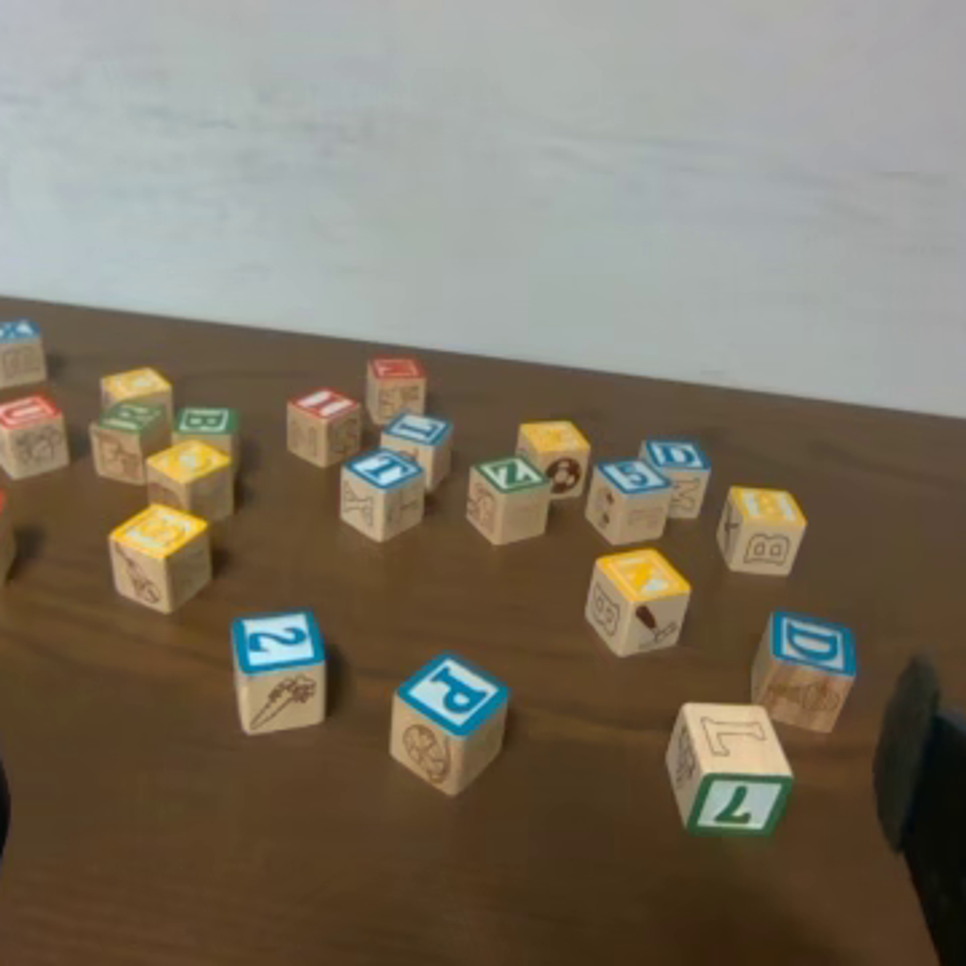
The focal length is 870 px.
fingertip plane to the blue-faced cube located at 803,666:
195mm
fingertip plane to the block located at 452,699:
165mm
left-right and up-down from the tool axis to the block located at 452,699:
right by 5mm / down by 118mm
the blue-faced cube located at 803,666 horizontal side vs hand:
right
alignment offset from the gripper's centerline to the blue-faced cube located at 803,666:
right by 136mm / down by 127mm
